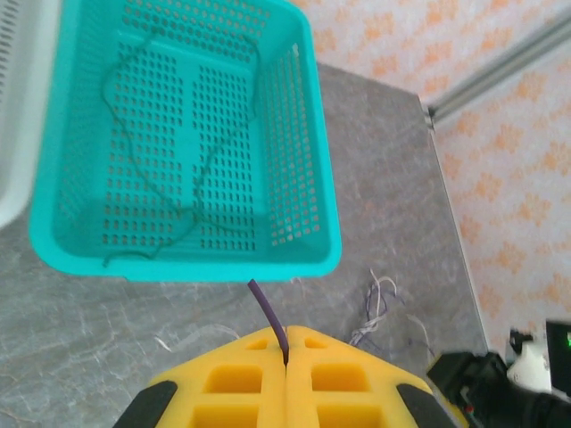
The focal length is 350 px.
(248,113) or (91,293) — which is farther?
(248,113)

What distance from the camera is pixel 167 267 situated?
0.873 feet

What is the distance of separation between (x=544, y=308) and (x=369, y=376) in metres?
0.682

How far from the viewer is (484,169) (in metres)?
0.687

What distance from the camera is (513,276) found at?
62.9 cm

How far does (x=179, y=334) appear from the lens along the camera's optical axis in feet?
1.162

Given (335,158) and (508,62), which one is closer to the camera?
(335,158)

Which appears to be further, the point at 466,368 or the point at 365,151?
the point at 365,151

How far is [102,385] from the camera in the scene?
12.17 inches

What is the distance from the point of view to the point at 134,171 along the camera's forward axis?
38.1 cm

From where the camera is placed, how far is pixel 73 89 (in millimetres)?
288

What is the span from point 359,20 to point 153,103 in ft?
1.107

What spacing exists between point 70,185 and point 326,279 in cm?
31.2

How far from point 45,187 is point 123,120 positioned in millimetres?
175

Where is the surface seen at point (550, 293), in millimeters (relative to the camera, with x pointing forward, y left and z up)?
(578, -448, -131)

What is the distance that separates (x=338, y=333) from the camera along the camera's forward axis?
0.447 m

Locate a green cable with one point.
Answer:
(196, 198)

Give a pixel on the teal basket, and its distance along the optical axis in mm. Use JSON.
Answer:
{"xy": [178, 266], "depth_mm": 270}

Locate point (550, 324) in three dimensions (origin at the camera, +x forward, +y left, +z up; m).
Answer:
(0.307, -0.238, -0.097)
